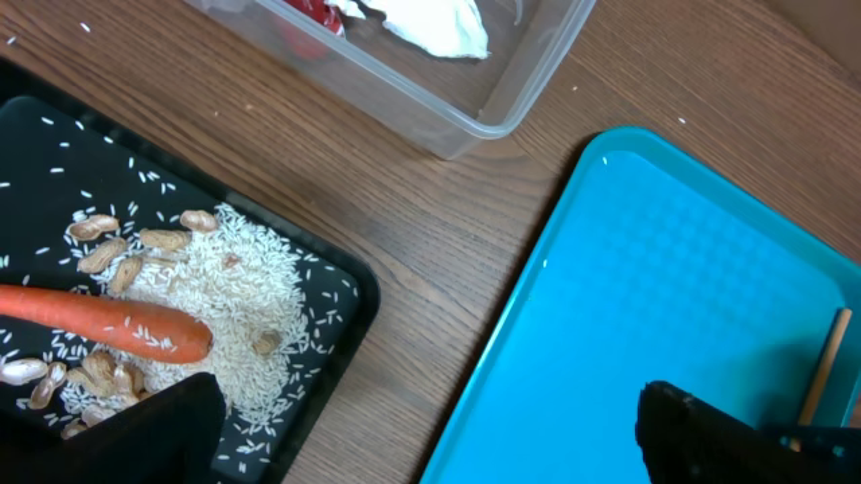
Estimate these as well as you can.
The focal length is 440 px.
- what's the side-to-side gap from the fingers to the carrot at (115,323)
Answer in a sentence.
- In the left-right direction, the carrot at (115,323) is displaced from the claw by 18.4 cm left.
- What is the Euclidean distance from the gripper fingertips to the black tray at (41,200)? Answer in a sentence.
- The black tray at (41,200) sits 30.0 cm from the gripper's fingertips.
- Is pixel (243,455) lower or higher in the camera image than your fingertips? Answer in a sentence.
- Pixel (243,455) is lower in the camera image.
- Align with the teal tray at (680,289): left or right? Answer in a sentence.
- Relative to the end effector, the teal tray at (680,289) falls on the right.
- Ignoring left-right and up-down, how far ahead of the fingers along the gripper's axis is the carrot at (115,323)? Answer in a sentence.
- The gripper's remaining advance to be level with the carrot at (115,323) is 13.4 cm.
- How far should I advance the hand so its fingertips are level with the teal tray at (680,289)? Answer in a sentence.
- The gripper's remaining advance to be level with the teal tray at (680,289) is 22.8 cm.
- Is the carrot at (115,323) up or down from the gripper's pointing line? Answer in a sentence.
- For pointing at the carrot at (115,323), the required vertical shift in the tool frame is down.
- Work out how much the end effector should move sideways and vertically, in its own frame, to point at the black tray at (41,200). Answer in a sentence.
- The alignment correction needed for the black tray at (41,200) in the gripper frame is 24.0 cm left and 2.1 cm down.
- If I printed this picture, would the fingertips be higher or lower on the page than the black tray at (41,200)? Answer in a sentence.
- The fingertips are lower in the picture.
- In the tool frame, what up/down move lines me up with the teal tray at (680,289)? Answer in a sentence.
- The gripper's vertical error to the teal tray at (680,289), expressed in its own frame, is 11.6 cm down.
